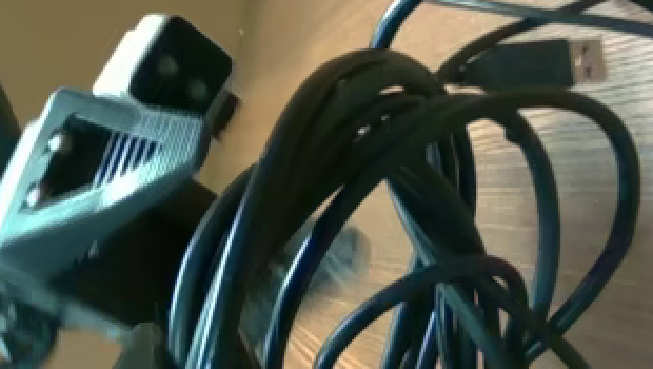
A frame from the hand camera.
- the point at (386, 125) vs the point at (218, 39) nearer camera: The point at (386, 125).
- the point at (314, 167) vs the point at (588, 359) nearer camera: The point at (314, 167).
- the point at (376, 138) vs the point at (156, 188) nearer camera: The point at (376, 138).
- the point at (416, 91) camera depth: 11.9 centimetres.
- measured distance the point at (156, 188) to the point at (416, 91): 9.4 centimetres.
